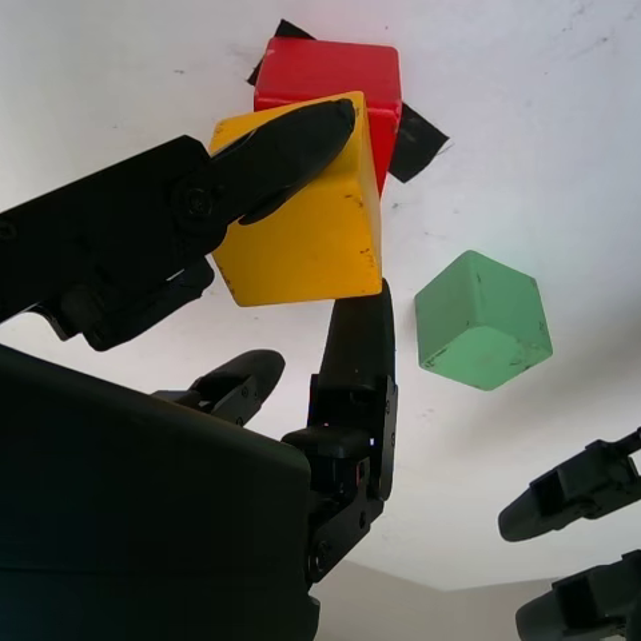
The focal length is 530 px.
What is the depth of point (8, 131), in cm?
25.0
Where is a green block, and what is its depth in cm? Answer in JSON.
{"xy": [480, 321], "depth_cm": 24.2}
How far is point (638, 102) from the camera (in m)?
0.20
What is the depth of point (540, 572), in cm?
72.4
